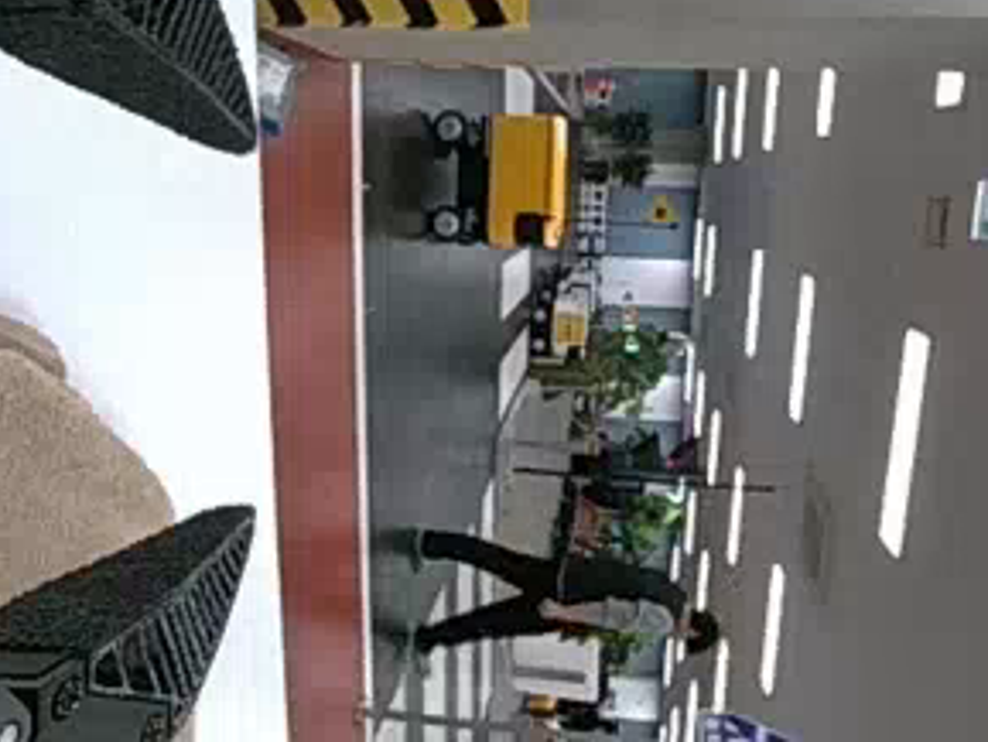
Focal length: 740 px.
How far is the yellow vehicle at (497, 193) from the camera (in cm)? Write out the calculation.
Physical span: about 69.2 cm
Edge pixels: (496, 244), (500, 117)
Span in the image = sqrt((500 - 496)^2 + (244 - 117)^2) = 127 px
Depth = focal length * physical span / span in the image = 740 * 69.2 / 127 = 403.2 cm
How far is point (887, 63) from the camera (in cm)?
242.7
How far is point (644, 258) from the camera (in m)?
10.908
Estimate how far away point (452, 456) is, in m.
5.145
